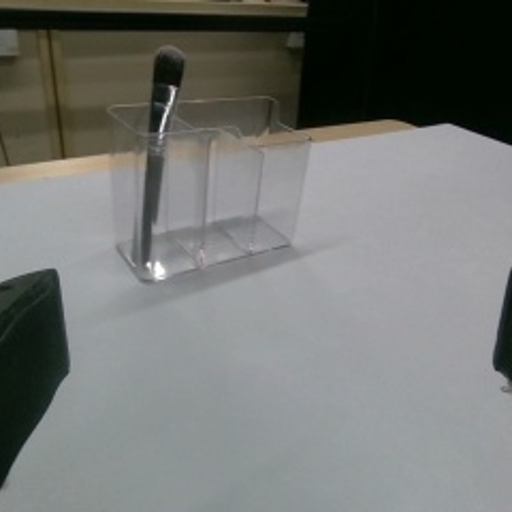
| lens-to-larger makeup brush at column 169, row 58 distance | 0.292 m |
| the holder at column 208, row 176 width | 0.130 m |
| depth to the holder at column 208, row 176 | 0.284 m |
